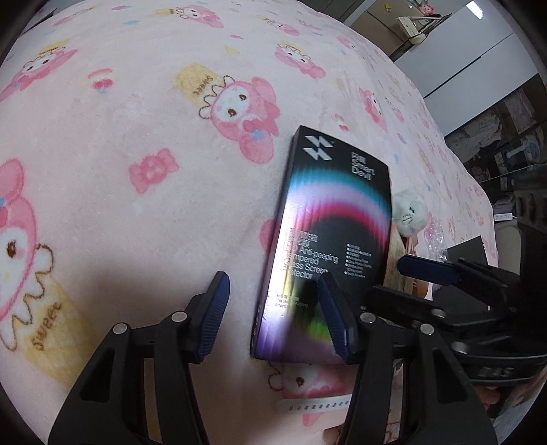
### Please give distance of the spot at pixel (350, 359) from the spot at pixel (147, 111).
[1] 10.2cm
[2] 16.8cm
2

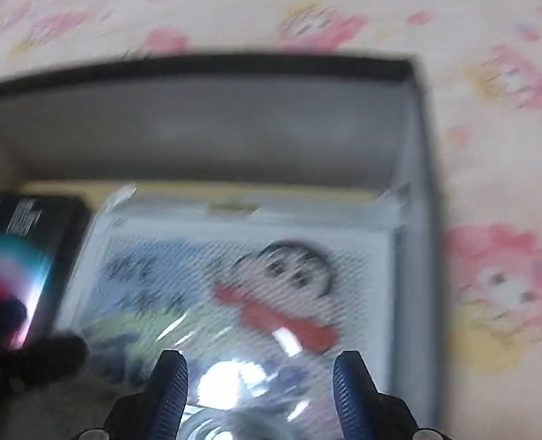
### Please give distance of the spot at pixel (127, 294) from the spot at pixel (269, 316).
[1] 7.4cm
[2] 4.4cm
1

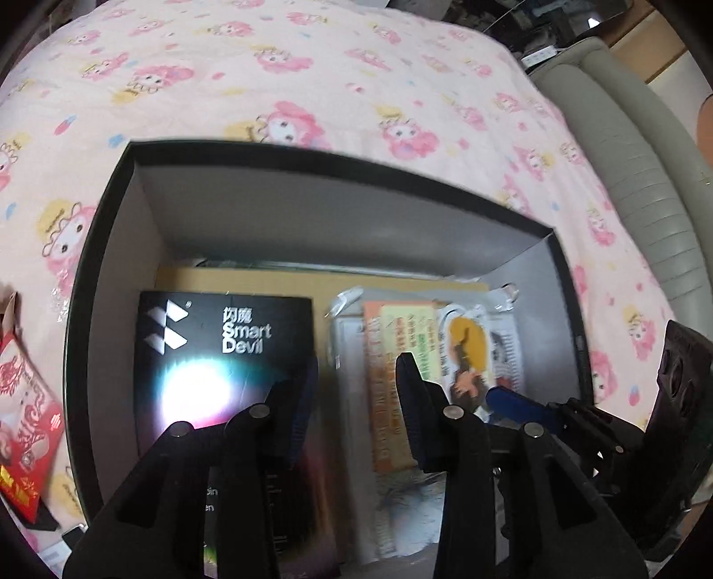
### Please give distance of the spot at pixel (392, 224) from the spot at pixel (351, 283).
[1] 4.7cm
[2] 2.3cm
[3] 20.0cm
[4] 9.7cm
1

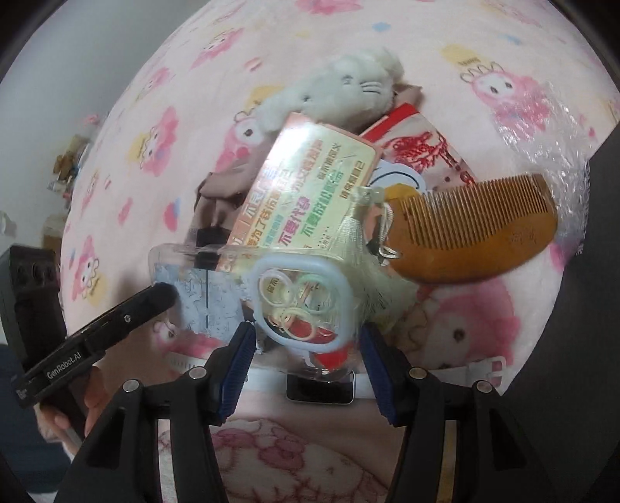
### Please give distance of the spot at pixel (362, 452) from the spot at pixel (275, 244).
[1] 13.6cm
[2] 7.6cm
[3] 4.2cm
1

